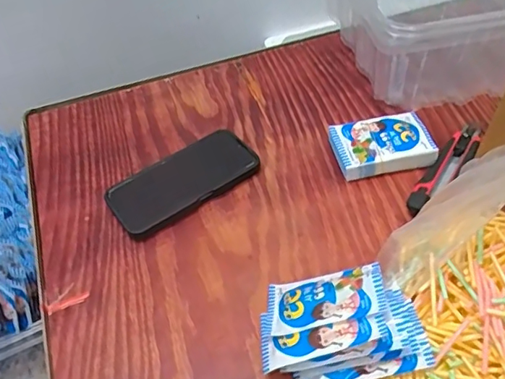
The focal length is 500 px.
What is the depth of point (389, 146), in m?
0.565
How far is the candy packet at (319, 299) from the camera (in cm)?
43.9
